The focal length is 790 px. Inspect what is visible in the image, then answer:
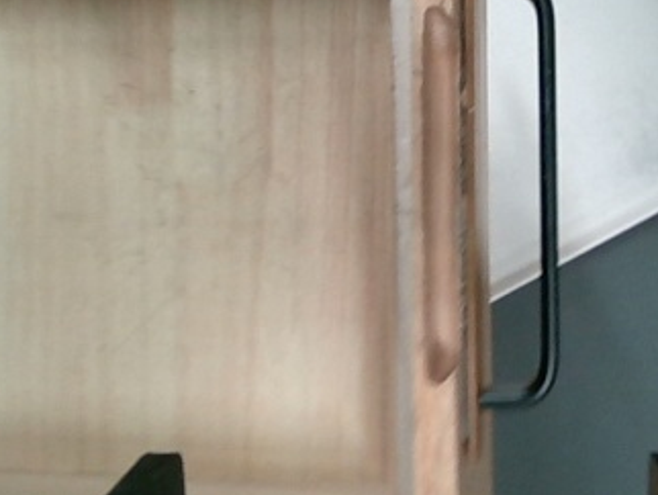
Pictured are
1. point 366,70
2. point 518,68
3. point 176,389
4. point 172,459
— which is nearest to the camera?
point 172,459

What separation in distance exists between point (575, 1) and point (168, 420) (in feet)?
1.228

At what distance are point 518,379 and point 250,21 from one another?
12.62 inches

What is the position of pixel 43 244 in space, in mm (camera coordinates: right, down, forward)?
(-136, -2, 407)

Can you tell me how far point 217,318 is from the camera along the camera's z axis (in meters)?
0.386

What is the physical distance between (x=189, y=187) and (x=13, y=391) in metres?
0.133

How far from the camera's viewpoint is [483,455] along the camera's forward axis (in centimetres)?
33.2

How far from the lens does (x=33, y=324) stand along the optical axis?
41.0cm

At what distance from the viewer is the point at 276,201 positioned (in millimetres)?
376

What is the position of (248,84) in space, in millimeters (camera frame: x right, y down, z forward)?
(-37, -77, 377)

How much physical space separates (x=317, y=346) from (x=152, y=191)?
0.358 ft

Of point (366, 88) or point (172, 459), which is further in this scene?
point (366, 88)

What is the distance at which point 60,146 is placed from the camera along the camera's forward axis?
40.3cm

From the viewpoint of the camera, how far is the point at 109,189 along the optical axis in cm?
39.8

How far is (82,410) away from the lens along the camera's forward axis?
15.92 inches

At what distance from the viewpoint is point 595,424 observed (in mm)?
540

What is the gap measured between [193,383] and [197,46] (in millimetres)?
159

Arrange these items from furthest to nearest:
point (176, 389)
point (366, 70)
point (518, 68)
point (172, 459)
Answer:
1. point (518, 68)
2. point (176, 389)
3. point (366, 70)
4. point (172, 459)

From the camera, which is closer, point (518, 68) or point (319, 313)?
point (319, 313)

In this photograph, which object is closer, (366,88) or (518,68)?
(366,88)

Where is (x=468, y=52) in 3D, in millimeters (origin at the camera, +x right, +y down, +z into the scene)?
(52, -73, 288)

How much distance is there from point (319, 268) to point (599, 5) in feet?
0.977

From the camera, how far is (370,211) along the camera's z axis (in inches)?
14.31
